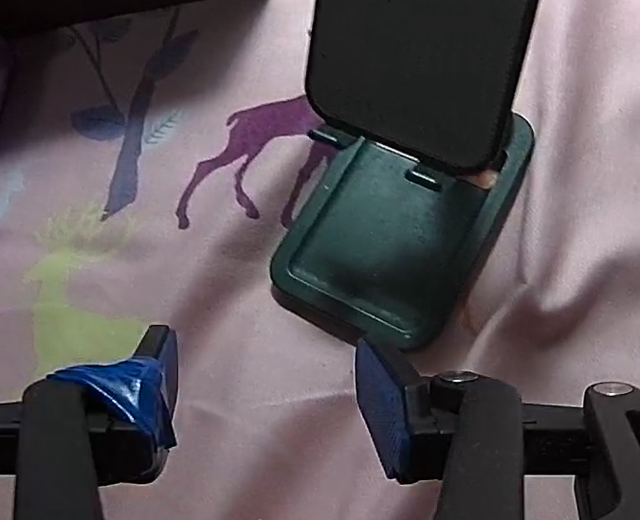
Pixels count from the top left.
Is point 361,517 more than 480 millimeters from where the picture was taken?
No.
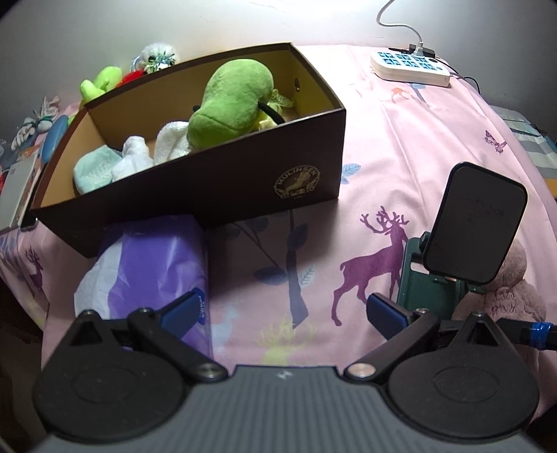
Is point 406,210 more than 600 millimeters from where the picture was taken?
No.
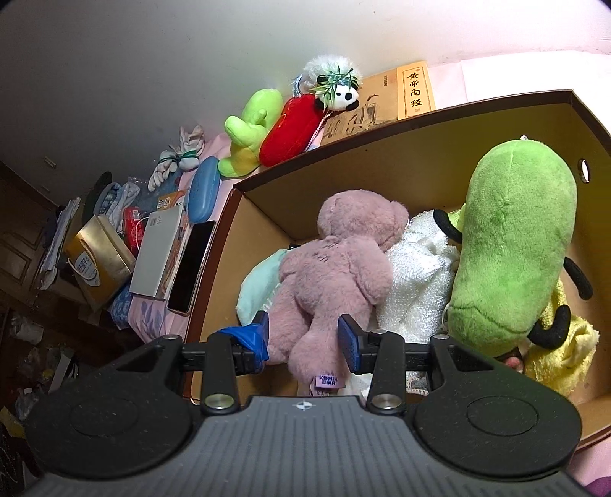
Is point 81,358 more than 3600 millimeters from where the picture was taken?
No.
